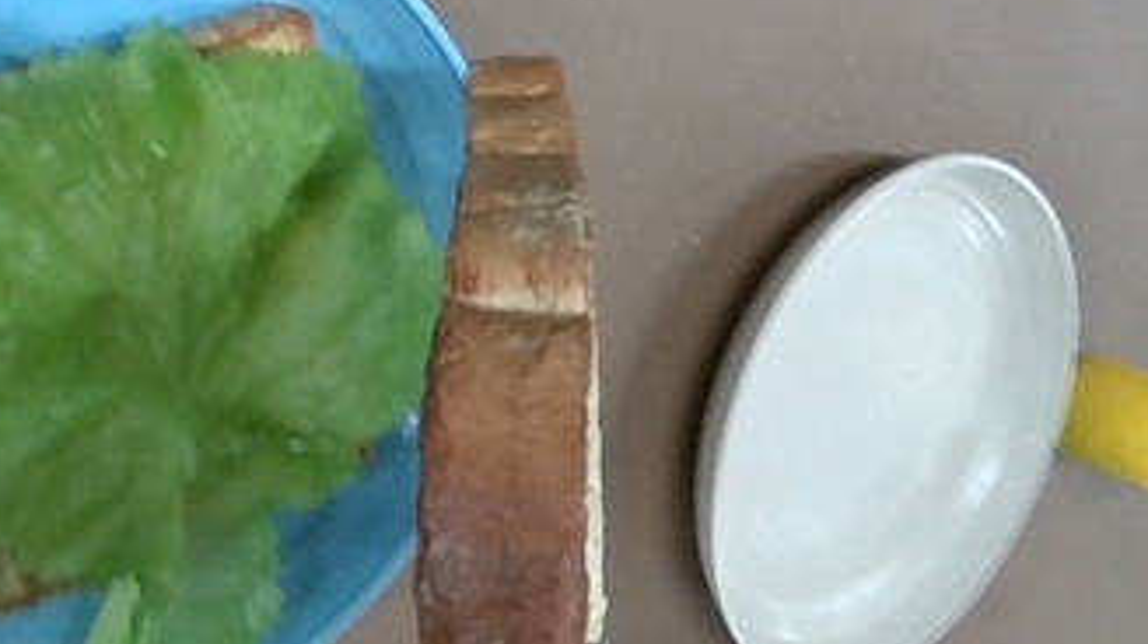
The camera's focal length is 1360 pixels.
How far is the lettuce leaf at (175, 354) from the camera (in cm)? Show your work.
Physical size ≈ 12.9 cm
Edge pixels: (64, 59), (275, 619)
Size in pixels = √((275 − 64)² + (619 − 59)²) = 598 px
Depth = focal length × physical size ÷ size in pixels = 1360 × 12.9 ÷ 598 = 29.3 cm
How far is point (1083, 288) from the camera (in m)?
0.613
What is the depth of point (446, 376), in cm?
15.3
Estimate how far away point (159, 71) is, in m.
0.276
